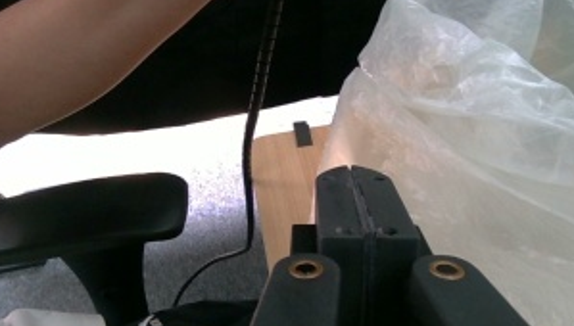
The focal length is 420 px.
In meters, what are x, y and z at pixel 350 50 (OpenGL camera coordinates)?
(0.197, 0.344, -1.282)

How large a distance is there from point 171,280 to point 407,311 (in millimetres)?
1198

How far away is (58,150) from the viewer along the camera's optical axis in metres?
1.432

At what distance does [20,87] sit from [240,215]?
3.394 feet

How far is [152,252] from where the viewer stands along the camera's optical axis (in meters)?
1.247

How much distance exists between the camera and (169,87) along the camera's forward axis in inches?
50.61

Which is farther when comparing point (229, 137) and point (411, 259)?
point (229, 137)

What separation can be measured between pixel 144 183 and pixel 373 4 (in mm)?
960

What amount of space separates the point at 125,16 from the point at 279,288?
266 mm

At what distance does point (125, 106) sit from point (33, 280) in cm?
55.8

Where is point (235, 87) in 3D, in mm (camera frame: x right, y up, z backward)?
(-157, 233, -1312)

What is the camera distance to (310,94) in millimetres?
1378

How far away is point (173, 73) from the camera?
1.260 metres

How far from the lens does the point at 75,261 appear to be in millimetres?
452

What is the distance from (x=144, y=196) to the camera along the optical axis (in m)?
0.466

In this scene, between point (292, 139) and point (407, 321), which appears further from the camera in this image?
point (292, 139)

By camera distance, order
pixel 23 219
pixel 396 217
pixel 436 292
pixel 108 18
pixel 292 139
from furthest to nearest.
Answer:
pixel 292 139 → pixel 23 219 → pixel 108 18 → pixel 396 217 → pixel 436 292

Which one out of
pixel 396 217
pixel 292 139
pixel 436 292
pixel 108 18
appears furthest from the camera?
pixel 292 139

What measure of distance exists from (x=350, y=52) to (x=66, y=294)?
106.5 cm

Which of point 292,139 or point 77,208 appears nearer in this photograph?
point 77,208

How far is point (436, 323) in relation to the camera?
0.058m

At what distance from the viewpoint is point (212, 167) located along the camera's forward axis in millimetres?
1489

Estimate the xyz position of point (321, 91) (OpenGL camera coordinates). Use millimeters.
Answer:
(116, 234, -1366)
